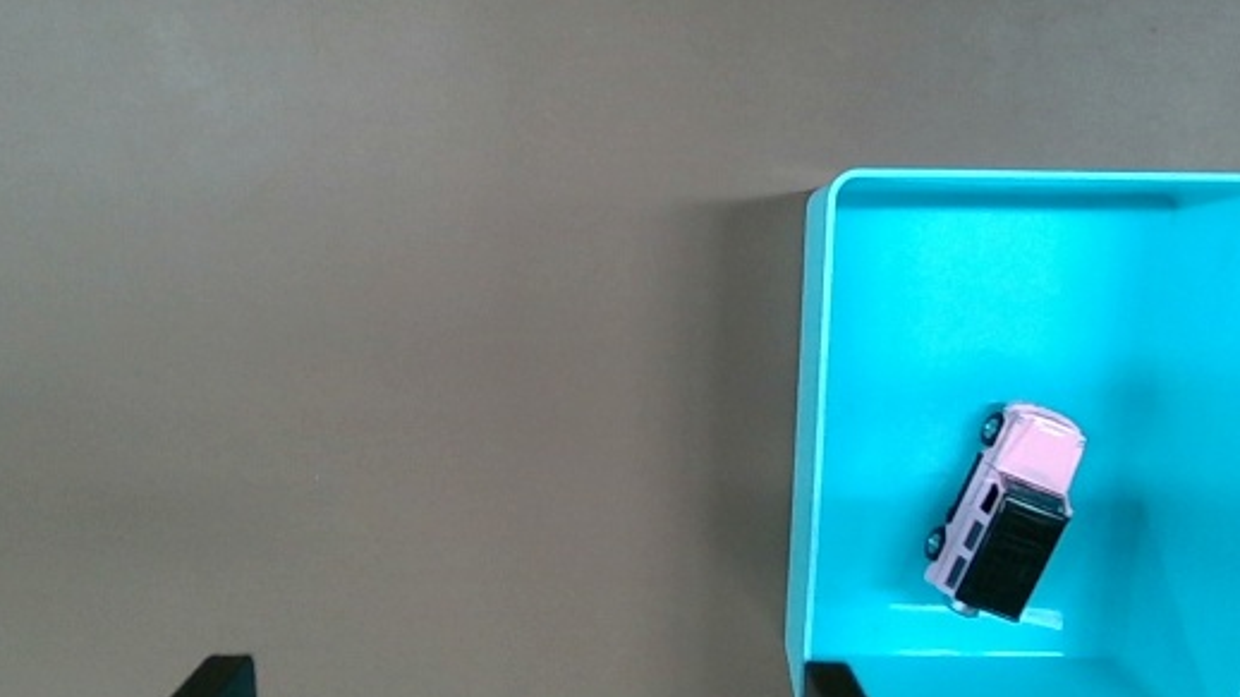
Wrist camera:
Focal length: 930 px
The pink jeep toy — real length? Reply in plain English.
In the real world, the longest dimension of the pink jeep toy is about 12.4 cm.
Tell me how far into the scene the pink jeep toy sits, measured from the camera. Reply in plain English.
The camera sees the pink jeep toy at a depth of 50.1 cm.
Give me the depth of the turquoise bin. Reply in plain English.
The depth of the turquoise bin is 53.4 cm.
